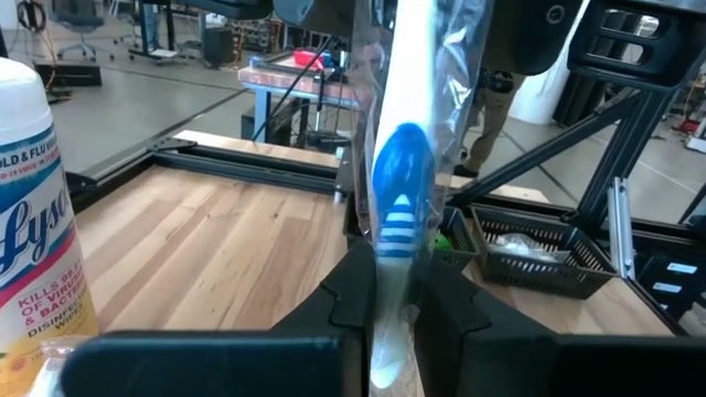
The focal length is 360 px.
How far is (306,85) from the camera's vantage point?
61.58 inches

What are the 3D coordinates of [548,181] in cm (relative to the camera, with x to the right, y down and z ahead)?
(164.0, -16.8, 301.0)

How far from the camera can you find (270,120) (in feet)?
5.525

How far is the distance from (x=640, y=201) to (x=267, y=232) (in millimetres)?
3309

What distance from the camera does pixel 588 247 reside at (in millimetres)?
465

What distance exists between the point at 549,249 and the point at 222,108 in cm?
364.5

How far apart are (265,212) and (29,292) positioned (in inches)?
12.17

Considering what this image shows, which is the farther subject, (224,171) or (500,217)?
(224,171)

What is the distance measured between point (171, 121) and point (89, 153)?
841 mm

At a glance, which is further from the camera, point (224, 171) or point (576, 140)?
point (224, 171)

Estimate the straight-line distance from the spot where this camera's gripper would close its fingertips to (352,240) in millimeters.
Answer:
291

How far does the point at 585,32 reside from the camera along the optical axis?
13.0cm

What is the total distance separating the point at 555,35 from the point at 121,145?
300.6cm

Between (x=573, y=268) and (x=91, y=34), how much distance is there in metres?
5.764

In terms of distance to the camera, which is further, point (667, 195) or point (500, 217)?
point (667, 195)

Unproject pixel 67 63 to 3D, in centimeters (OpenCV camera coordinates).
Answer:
(-282.9, -135.7, 347.5)

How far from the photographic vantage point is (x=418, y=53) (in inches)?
3.00

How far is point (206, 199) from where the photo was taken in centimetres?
51.5

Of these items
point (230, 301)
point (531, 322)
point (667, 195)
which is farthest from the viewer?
point (667, 195)

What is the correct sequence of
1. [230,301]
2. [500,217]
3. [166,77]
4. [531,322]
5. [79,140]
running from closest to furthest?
[531,322]
[230,301]
[500,217]
[79,140]
[166,77]

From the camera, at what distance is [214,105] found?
3.695 metres

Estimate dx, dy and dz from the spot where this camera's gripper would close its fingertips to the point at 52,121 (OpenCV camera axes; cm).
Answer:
(-19.1, -6.6, 10.1)

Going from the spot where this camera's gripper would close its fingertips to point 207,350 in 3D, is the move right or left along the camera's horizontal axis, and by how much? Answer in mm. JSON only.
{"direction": "left", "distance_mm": 24}

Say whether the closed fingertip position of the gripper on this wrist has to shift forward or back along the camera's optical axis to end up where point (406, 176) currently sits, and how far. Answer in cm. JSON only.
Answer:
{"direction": "back", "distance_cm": 2.8}

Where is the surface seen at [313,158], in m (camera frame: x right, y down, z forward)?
(-0.080, -0.083, 0.693)

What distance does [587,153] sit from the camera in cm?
388.1

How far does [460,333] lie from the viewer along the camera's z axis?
62mm
